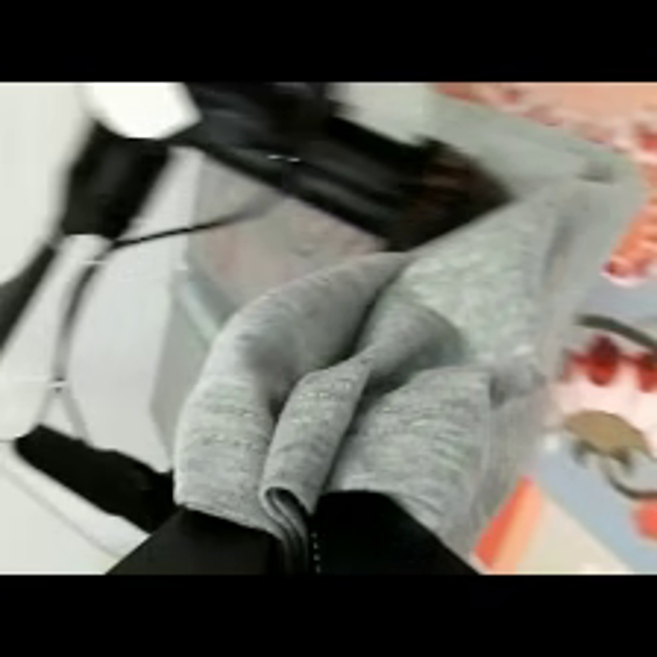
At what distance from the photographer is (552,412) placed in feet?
1.461

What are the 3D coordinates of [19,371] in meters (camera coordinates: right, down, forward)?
(-0.471, 0.011, 1.192)

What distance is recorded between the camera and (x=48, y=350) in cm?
119.9

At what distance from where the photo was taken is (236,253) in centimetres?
100.6

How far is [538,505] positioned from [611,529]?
0.056 meters

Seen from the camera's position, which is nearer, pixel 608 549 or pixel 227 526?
pixel 227 526

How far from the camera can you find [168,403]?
3.965ft

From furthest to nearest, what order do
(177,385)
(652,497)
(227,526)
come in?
(177,385), (652,497), (227,526)

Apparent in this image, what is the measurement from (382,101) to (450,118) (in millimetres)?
121

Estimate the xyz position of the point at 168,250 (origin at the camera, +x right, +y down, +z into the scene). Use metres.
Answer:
(-0.216, -0.212, 1.246)

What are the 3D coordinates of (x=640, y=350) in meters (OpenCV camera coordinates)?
(0.205, -0.008, 0.390)

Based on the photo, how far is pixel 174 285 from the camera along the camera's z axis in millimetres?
1226

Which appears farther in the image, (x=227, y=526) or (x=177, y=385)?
(x=177, y=385)

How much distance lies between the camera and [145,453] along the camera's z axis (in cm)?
134.0

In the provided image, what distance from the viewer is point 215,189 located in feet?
3.641

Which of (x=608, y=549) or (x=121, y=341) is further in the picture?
(x=121, y=341)

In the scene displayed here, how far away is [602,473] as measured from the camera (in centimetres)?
41.1

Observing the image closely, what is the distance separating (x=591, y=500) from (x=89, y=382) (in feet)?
3.397

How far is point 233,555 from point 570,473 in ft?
1.187

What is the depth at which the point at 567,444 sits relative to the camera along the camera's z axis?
1.426 ft

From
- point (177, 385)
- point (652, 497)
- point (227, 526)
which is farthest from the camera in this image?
point (177, 385)

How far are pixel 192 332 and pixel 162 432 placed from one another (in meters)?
0.230

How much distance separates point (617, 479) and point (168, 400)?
0.906 m
